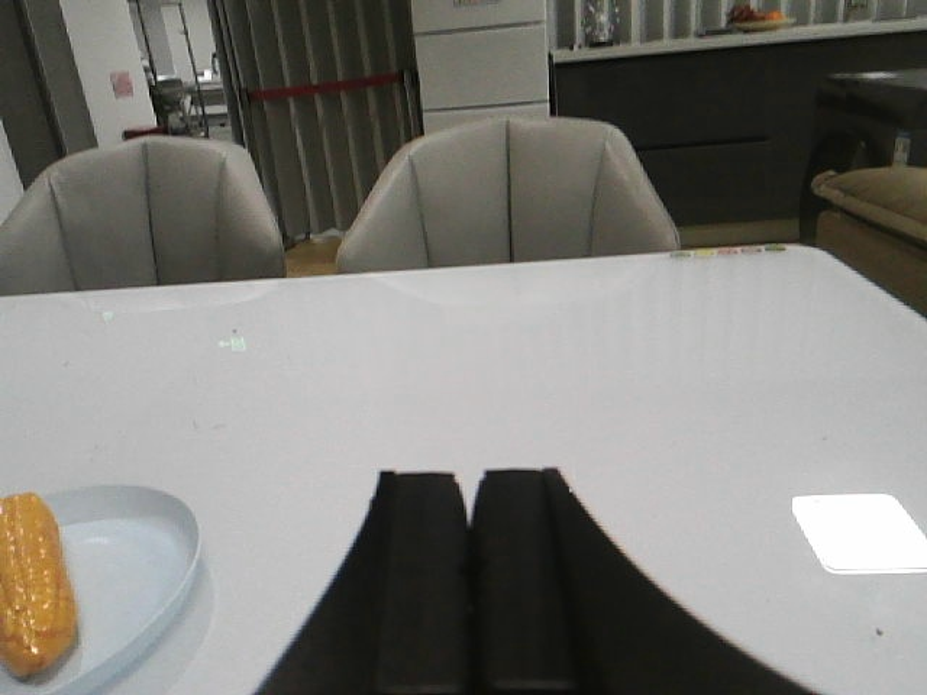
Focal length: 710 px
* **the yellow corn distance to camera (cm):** 34.5
